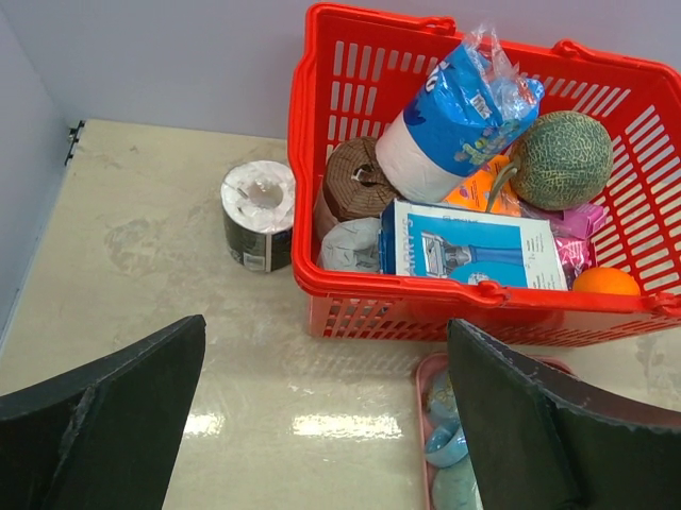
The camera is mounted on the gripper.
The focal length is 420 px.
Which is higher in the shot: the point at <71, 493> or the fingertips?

the fingertips

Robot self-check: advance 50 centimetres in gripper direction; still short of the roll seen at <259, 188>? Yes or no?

no

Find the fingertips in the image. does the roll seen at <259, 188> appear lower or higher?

higher

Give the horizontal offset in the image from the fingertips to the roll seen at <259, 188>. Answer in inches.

3.5 inches to the left

